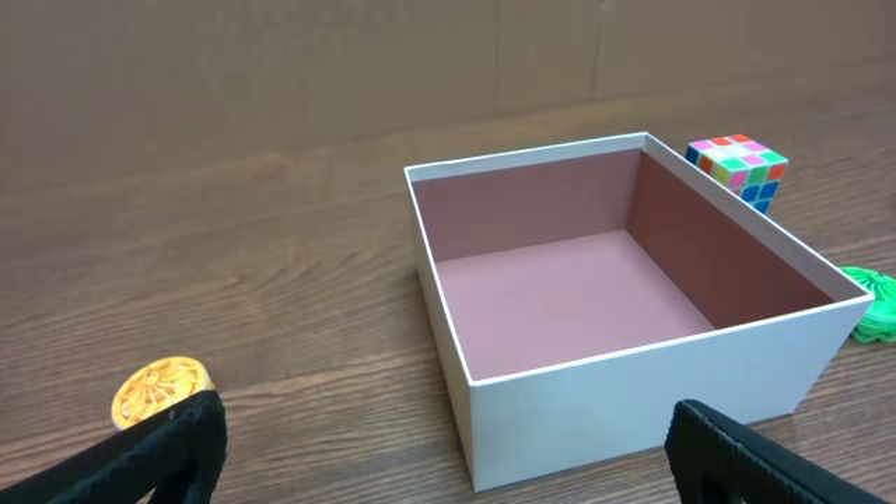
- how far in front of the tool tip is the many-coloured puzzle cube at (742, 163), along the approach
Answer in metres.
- 0.297 m.
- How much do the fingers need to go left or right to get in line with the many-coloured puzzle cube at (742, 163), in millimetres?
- Right 243 mm.
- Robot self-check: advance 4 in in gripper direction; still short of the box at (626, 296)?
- Yes.
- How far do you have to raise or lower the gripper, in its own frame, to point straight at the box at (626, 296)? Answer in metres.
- Down 0.103 m.
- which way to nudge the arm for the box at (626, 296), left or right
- Right.
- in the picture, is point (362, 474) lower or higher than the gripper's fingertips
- Lower.
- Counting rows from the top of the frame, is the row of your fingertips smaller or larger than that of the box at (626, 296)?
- Larger.
